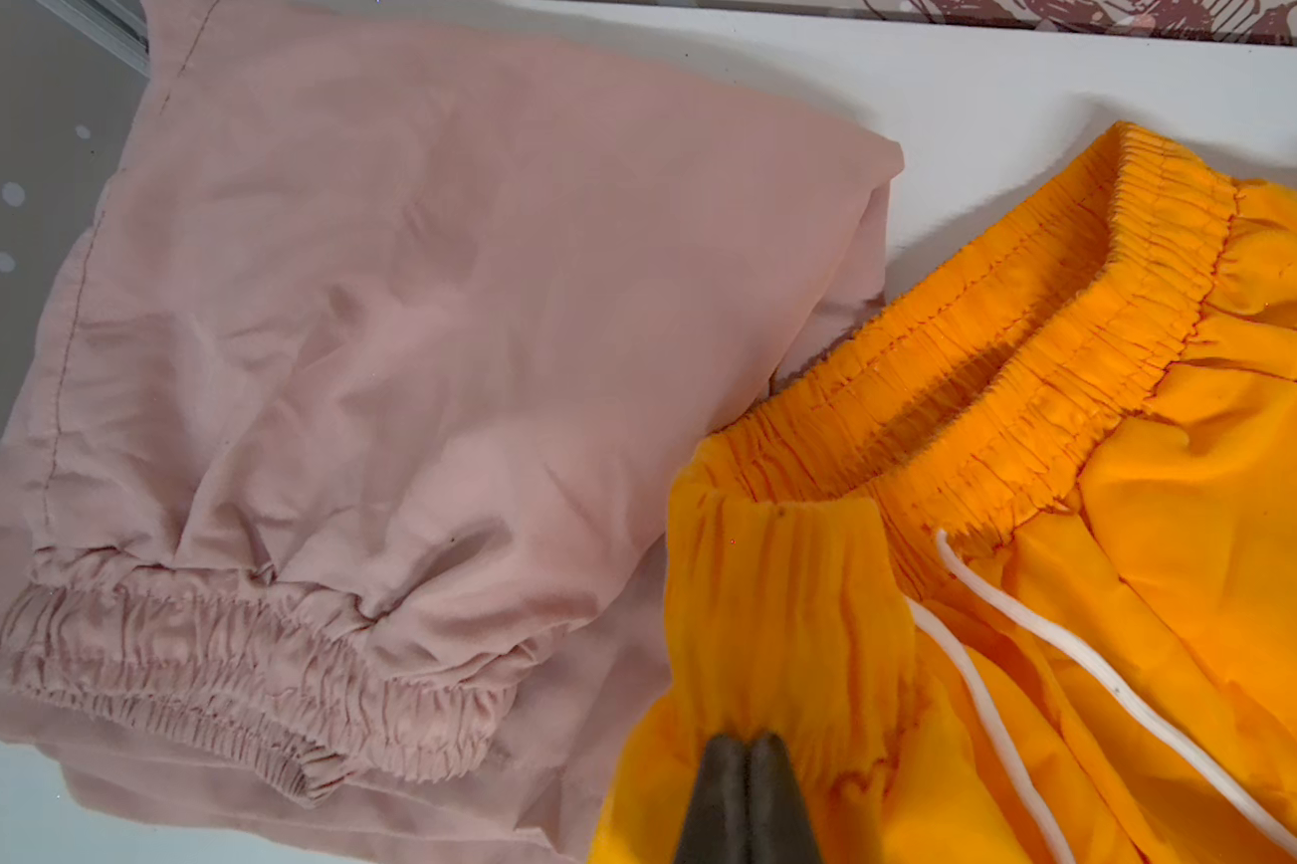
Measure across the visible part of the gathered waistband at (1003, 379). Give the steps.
Actual size ≈ 7.8 cm
Opposite edges: (925, 280), (1077, 472)
Size in pixels = √((1077 − 925)² + (472 − 280)²) = 245 px
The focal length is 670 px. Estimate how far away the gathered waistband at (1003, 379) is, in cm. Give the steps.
Distance from the camera = focal length × actual size ÷ size in pixels = 670 × 7.8 ÷ 245 = 21.3 cm
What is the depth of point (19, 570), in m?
0.24
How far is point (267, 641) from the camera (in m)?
0.22
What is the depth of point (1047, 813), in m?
0.18
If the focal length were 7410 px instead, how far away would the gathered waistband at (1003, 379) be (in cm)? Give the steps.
Distance from the camera = focal length × actual size ÷ size in pixels = 7410 × 7.8 ÷ 245 = 235.9 cm
